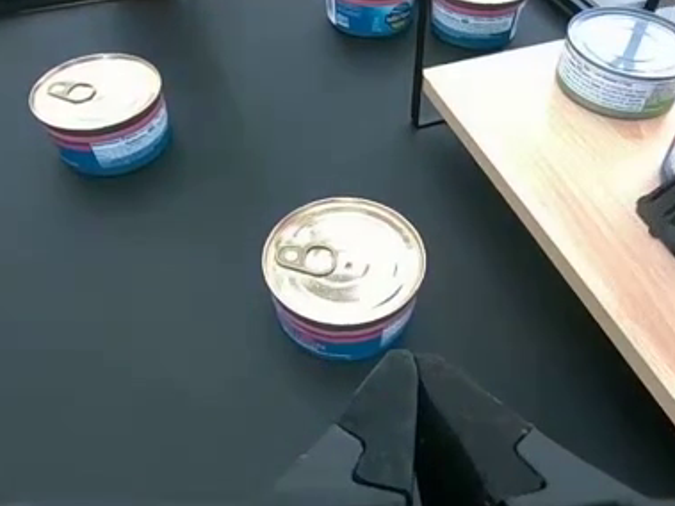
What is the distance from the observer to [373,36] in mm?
521

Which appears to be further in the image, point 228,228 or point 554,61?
point 554,61

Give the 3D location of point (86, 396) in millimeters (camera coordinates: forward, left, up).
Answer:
(302, 130, -75)

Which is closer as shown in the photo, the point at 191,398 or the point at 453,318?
the point at 191,398

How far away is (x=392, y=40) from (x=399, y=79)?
61mm

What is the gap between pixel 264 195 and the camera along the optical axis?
1.302 feet

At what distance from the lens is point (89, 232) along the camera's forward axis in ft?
1.233

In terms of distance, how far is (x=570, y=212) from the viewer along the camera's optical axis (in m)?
0.324

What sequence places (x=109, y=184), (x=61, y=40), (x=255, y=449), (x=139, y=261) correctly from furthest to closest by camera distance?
(x=61, y=40) > (x=109, y=184) > (x=139, y=261) > (x=255, y=449)

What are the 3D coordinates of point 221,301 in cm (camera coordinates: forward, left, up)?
(34.0, 6.7, -2.9)

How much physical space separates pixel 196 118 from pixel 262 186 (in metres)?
0.093

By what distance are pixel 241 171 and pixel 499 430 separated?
0.359 meters

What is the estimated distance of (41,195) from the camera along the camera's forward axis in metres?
0.397

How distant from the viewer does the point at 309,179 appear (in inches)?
15.98

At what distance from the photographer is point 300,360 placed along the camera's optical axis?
31.5 centimetres

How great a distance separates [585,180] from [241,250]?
0.702ft

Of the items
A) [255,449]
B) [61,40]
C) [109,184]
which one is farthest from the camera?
[61,40]

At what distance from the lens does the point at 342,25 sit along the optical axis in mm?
520

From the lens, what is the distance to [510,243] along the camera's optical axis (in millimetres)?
368

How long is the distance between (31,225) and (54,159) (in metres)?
0.063

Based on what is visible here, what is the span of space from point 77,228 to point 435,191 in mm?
237

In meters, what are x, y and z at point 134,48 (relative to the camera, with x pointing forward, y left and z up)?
(0.511, 0.175, 0.176)

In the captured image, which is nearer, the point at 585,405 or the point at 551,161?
the point at 585,405
